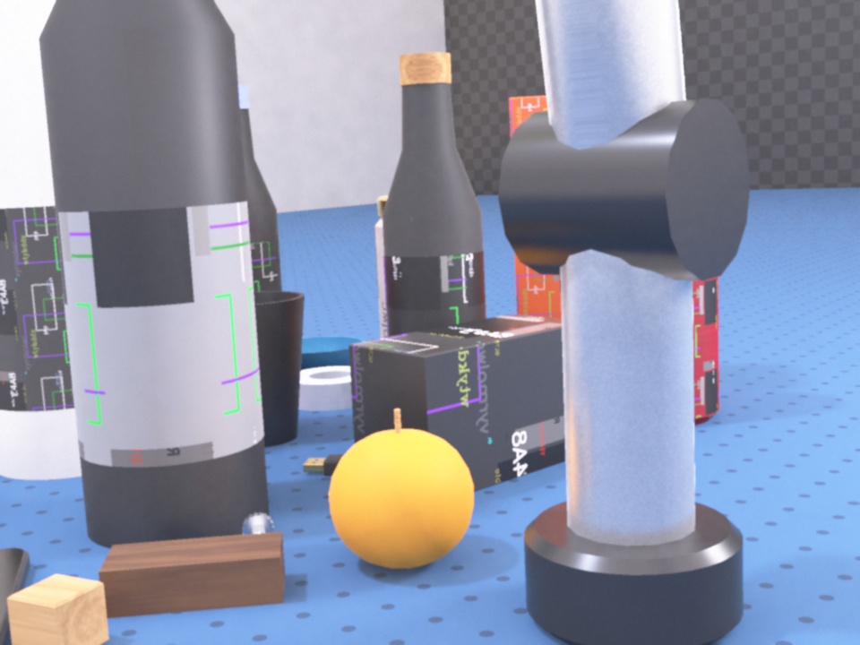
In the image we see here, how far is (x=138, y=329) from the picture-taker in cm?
47.9

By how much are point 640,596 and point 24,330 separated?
0.395m

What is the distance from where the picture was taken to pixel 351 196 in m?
4.241

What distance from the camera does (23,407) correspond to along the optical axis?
615mm

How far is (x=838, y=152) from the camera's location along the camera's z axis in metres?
3.754

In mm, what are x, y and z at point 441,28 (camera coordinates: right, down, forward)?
(48, -1259, 4642)

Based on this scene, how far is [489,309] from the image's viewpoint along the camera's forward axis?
1217 millimetres

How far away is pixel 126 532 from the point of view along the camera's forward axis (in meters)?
0.495

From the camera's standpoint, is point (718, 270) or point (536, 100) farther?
point (536, 100)

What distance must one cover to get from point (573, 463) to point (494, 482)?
7.28 inches

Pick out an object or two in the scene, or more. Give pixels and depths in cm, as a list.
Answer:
- block (193,574): 42.4 cm
- cube (59,613): 38.0 cm

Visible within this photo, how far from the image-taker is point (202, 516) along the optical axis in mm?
497

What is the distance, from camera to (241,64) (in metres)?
3.748

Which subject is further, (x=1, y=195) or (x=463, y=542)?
(x=1, y=195)

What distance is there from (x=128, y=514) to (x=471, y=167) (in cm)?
427.0

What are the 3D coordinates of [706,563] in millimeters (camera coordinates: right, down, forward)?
(93, 81, 366)

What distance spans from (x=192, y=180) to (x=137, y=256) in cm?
4.1

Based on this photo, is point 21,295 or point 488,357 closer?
point 488,357
